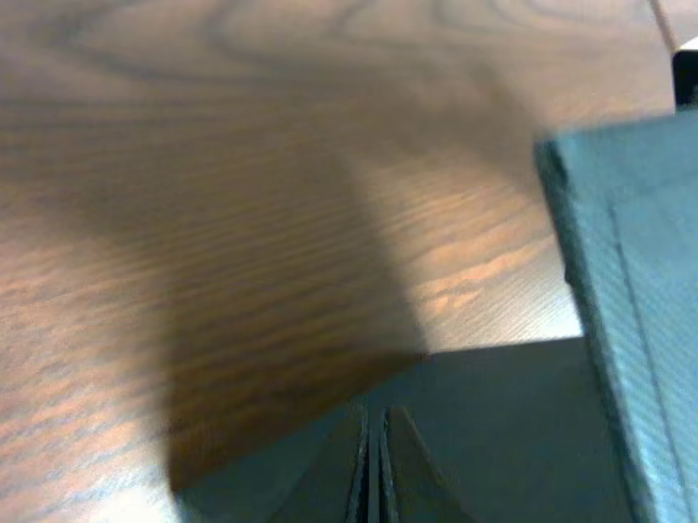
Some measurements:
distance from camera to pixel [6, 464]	0.22 m
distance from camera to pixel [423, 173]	0.40 m
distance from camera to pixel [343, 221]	0.35 m
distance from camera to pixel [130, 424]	0.25 m
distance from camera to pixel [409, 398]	0.27 m
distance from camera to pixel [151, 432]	0.26 m
